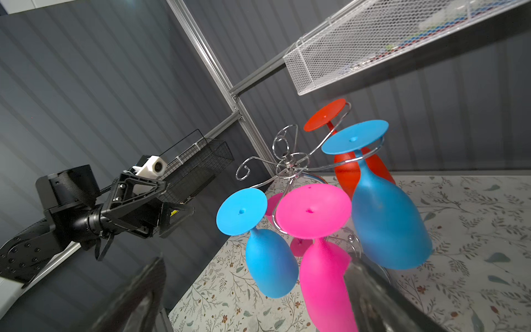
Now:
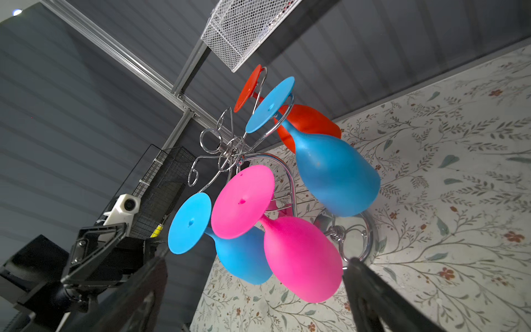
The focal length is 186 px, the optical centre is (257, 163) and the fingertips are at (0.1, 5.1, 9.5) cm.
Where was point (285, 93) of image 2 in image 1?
[377, 133]
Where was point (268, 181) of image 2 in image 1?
[343, 202]
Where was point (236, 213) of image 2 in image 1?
[303, 219]
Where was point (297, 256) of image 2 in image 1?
[338, 286]
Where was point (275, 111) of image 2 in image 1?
[363, 146]
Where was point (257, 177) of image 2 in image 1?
[329, 195]
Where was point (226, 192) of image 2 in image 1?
[290, 197]
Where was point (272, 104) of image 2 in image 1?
[354, 137]
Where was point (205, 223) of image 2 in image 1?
[258, 218]
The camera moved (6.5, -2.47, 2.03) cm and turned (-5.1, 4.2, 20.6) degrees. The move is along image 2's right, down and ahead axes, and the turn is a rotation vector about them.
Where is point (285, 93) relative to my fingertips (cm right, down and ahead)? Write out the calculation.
In image 1: (377, 133)
Lens distortion: small
Without the rotation = (377, 133) rotated by (5.1, -4.2, -20.6) degrees = (341, 80)
Shift in x = 341 - 285 = 56 px
Pixels from centre = 341 - 257 = 84 px
Depth = (focal length · move right - pixels from centre · move ahead) / shift = (186 · 6.5 - 84 · 2.03) / 56 = (1209 - 170.52) / 56 = 1038.48 / 56 = 18.5 cm
Right of the camera ≈ 2.8 cm
Down from the camera ≈ -6.5 cm
Offset = (right, down, depth) - fingertips = (2.8, -6.5, 18.5) - (0.1, 5.1, 9.5) = (2.7, -11.6, 9.0) cm
Would the fingertips close on that exact spot? no
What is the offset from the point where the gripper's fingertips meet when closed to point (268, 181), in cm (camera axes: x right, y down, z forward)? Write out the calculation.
In image 1: (343, 202)
Lens distortion: small
Without the rotation = (343, 202) rotated by (5.1, -4.2, -20.6) degrees = (332, 155)
Shift in x = 332 - 268 = 64 px
Pixels from centre = 332 - 257 = 75 px
Depth = (focal length · move right - pixels from centre · move ahead) / shift = (186 · 6.5 - 75 · 2.03) / 64 = (1209 - 152.25) / 64 = 1056.75 / 64 = 16.5 cm
Right of the camera = (x - centre x) · depth / focal length = (268 - 257) · 16.5 / 186 = 1.0 cm
Down from the camera = (y - centre y) · depth / focal length = (181 - 163) · 16.5 / 186 = 1.6 cm
Offset = (right, down, depth) - fingertips = (1.0, 1.6, 16.5) - (0.1, 5.1, 9.5) = (0.9, -3.5, 7.0) cm
Would the fingertips close on that exact spot? no
